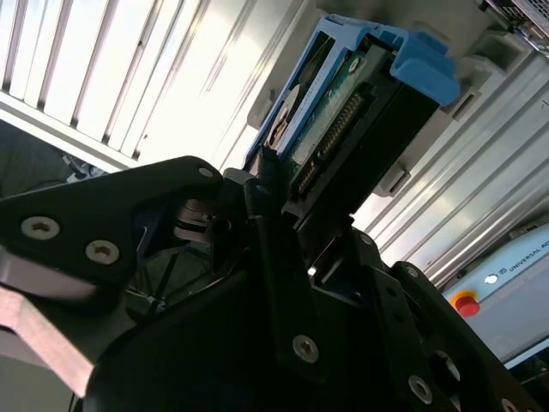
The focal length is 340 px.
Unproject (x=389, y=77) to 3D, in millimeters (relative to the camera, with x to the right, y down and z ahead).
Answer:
(35, -38, 101)

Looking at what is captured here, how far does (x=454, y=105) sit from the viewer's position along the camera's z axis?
361mm

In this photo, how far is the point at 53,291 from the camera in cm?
6.3

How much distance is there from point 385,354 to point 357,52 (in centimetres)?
10.4

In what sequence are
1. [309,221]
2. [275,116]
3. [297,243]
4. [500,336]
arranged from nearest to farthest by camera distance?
[297,243] < [309,221] < [275,116] < [500,336]

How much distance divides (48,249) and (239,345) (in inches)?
1.61

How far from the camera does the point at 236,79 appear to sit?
38.1 cm

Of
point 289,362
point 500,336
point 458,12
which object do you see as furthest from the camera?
point 500,336

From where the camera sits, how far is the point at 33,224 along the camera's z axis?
0.219ft

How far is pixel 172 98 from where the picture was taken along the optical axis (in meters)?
0.39

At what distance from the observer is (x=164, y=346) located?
0.200 feet

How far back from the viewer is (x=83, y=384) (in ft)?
0.19

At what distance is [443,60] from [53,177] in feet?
5.24

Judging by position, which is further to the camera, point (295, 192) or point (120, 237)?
point (295, 192)

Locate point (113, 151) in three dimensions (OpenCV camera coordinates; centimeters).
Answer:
(-20.1, -6.7, 42.9)

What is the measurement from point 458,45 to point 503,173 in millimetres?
180

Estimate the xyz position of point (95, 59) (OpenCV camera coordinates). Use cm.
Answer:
(-19.7, -16.1, 37.4)

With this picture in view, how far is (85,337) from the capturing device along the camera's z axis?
0.203ft

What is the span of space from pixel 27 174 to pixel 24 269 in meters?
1.63

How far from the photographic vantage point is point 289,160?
0.15 meters

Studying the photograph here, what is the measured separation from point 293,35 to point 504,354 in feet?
1.96

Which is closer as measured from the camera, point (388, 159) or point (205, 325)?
point (205, 325)
